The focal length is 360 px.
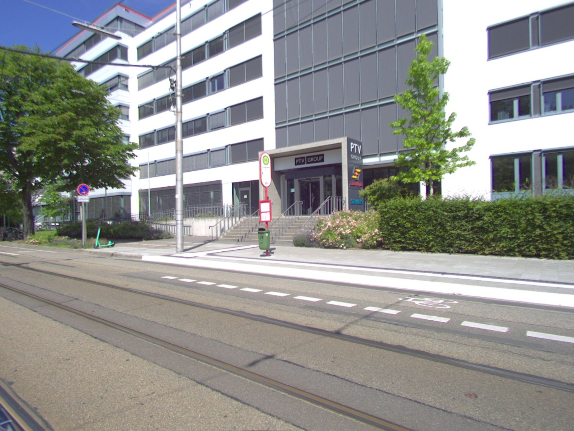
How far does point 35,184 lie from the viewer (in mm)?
23086

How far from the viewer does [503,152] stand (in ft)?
59.6

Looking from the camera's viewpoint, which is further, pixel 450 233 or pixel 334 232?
pixel 334 232

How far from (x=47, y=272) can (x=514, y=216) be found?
14017 millimetres

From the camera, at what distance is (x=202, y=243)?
1999 centimetres

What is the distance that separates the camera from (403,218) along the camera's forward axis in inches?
510

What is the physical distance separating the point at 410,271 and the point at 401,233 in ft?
14.8

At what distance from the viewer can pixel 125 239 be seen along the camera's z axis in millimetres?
24540

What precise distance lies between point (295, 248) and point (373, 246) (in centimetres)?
337

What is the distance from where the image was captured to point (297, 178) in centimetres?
2335

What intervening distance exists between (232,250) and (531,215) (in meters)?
10.4

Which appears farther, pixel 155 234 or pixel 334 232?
pixel 155 234

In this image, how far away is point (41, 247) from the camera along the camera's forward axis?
20983mm

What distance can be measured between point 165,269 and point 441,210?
8933 millimetres

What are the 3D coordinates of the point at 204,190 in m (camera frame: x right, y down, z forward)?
(-7.27, -2.16, 30.97)

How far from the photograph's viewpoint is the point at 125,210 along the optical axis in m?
37.0

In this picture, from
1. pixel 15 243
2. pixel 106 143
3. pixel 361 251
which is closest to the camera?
pixel 361 251

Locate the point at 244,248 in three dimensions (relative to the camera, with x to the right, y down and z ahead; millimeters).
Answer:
(-1943, 1446, 15986)

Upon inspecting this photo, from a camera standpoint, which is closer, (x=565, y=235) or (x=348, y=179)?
(x=565, y=235)

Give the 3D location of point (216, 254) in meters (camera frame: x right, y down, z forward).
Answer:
(-2.76, 1.47, 13.76)

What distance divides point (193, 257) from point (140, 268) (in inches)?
87.1

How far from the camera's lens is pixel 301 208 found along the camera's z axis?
23510 millimetres

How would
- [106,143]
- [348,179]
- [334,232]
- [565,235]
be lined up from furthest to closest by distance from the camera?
[106,143], [348,179], [334,232], [565,235]
